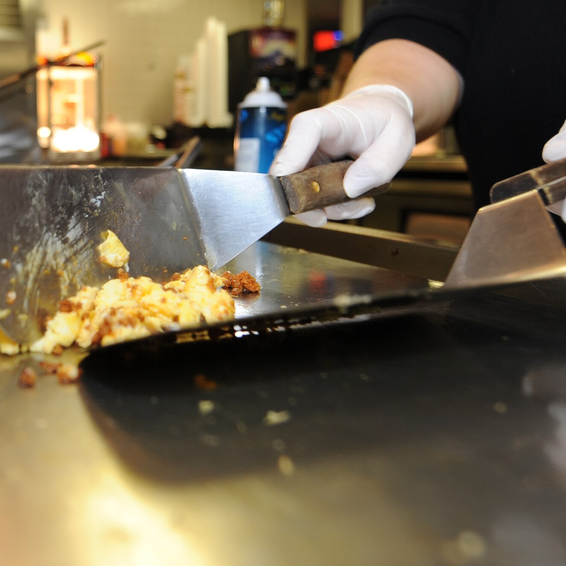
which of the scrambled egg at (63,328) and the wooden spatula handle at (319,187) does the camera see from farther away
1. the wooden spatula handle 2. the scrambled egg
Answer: 1
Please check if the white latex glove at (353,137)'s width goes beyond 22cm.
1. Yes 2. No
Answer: 2
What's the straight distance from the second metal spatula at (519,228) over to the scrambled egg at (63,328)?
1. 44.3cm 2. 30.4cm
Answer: 2
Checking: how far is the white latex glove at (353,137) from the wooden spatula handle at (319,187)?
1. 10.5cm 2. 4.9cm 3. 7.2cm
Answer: 1
